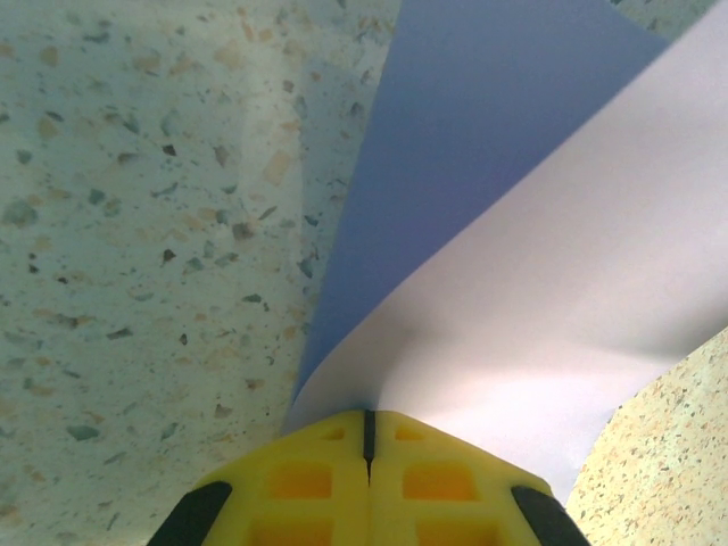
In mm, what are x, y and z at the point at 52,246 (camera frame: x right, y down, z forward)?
(-43, -4, 61)

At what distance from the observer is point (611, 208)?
0.103m

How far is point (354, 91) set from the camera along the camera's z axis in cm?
7.2

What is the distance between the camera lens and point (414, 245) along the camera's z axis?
8.4cm

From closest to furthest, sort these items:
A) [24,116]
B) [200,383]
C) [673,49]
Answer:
[24,116]
[200,383]
[673,49]

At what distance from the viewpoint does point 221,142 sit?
6.6 centimetres

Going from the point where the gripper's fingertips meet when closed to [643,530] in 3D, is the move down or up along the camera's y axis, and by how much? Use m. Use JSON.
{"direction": "down", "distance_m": 0.065}

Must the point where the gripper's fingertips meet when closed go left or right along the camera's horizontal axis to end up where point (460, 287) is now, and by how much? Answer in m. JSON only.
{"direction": "right", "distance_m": 0.019}

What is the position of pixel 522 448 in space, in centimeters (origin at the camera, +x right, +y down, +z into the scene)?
(4.3, 4.8, 11.9)

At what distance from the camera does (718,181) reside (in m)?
0.117

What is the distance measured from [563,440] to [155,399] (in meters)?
0.110

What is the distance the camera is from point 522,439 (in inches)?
4.62

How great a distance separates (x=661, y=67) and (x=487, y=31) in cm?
4.8

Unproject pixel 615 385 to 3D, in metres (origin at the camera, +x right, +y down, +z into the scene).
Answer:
(0.074, 0.033, 0.128)

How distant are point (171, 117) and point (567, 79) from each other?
0.074 meters

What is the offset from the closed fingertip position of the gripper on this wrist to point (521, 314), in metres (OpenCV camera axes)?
(0.035, -0.025, 0.009)

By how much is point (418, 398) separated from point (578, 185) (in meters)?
0.058

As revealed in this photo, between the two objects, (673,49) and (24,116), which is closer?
(24,116)

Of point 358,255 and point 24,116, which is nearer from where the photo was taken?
point 24,116

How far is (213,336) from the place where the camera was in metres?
0.074

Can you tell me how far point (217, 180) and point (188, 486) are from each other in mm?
56

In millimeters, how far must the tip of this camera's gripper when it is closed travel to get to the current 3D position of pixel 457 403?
23

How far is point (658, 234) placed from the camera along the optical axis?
0.113m

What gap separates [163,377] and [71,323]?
16 mm

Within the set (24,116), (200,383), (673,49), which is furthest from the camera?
(673,49)

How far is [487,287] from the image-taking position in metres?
0.095
